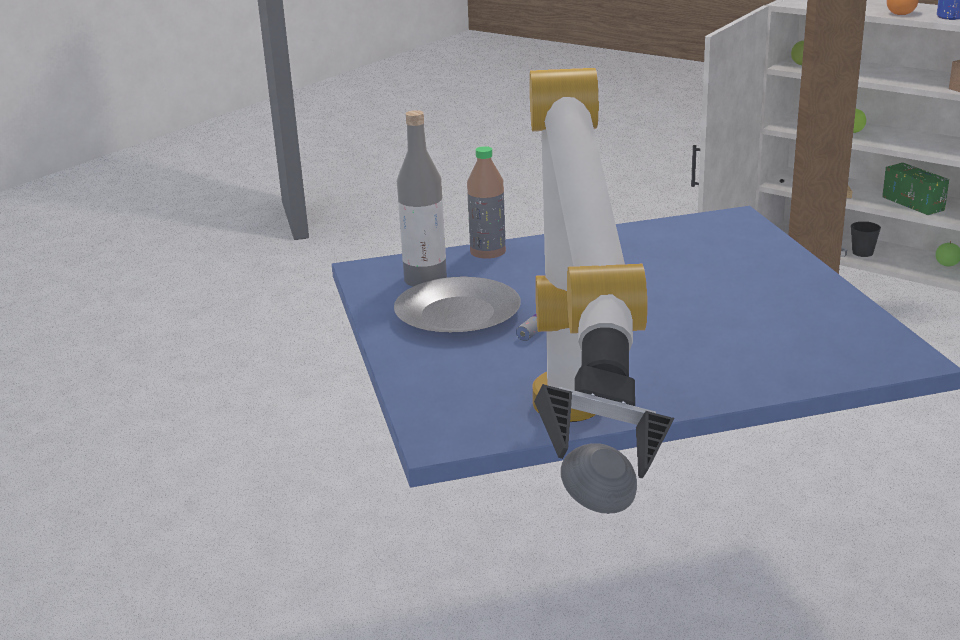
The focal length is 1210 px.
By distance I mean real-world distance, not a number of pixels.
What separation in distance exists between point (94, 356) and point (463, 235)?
1241mm

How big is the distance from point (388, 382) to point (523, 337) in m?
0.24

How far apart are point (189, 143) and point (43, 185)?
0.63m

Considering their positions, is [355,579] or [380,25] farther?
[380,25]

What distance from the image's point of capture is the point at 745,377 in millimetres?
1774

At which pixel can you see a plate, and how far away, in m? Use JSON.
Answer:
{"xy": [457, 304], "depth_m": 2.023}

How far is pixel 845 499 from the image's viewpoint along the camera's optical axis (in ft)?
8.34

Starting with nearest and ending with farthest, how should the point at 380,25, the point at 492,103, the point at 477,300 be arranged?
the point at 477,300, the point at 492,103, the point at 380,25

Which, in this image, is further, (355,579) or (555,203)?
(355,579)

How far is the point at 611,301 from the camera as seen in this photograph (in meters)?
1.34

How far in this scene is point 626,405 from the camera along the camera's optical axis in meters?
1.26

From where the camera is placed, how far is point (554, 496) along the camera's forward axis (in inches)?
102.05

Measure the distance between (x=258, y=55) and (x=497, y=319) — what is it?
12.148 feet

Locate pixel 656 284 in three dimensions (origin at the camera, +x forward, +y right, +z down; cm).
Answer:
(207.1, 30.3, -6.1)

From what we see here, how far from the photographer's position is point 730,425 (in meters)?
1.70

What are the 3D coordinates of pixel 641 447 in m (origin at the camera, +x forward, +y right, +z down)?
(1.243, 0.166, 0.131)

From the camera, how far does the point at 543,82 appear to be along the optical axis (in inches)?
60.46

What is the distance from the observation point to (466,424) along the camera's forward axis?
5.536 ft
